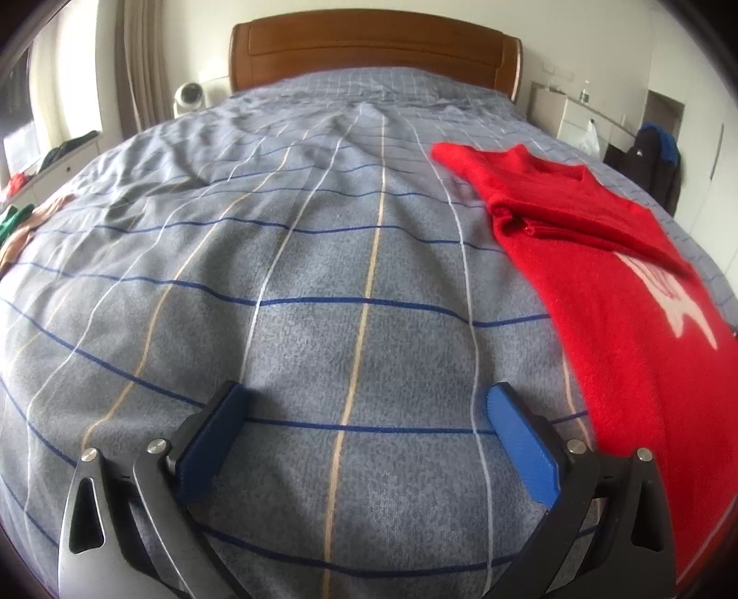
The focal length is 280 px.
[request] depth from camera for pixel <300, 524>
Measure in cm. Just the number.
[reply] 5.9
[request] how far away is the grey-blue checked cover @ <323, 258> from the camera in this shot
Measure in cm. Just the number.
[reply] 13.0
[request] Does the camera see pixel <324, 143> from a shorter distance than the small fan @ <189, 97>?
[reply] Yes
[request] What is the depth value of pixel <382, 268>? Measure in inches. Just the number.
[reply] 5.0
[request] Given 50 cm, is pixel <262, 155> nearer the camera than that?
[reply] Yes
